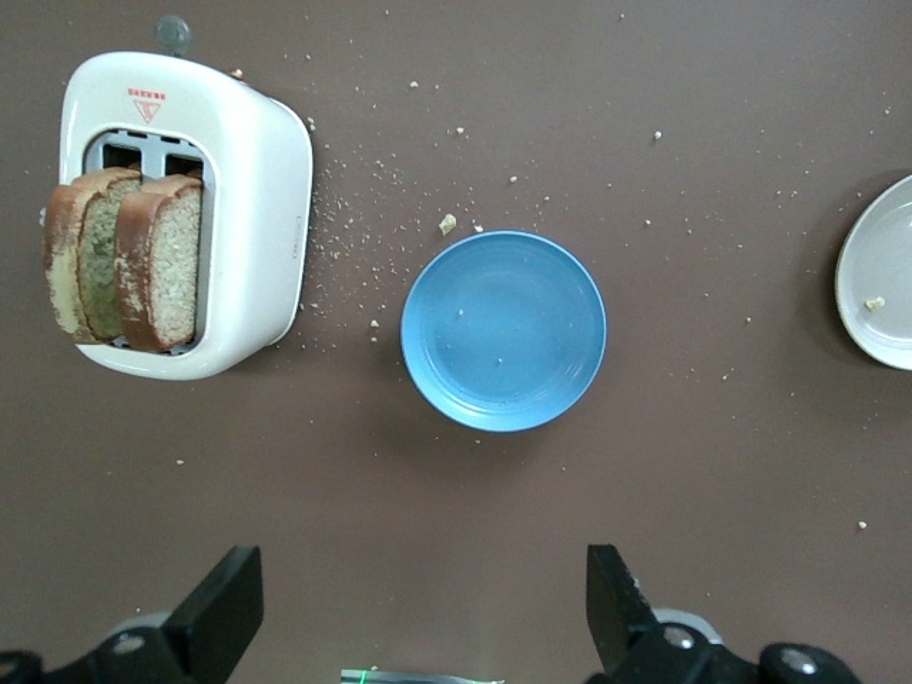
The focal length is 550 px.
[request] How much approach distance remains between the fingertips and the slice near column 157, row 242 in cm?
[reply] roughly 16.2 centimeters
[request] Which way should I jog the tool to line it up with the slice near column 157, row 242, left or right?
[reply] left
[request] How far am I from the toaster near column 163, row 114, measured at the fingertips in cm?
[reply] roughly 34.1 centimeters
[request] Give the horizontal offset in the image from the fingertips to the blue plate near column 505, row 324. [cm]
[reply] 5.4 centimeters to the right
[request] How deep is the blue plate near column 505, row 324 relative to the fingertips, in the gripper's pointing direction in cm?
[reply] roughly 38.9 centimeters
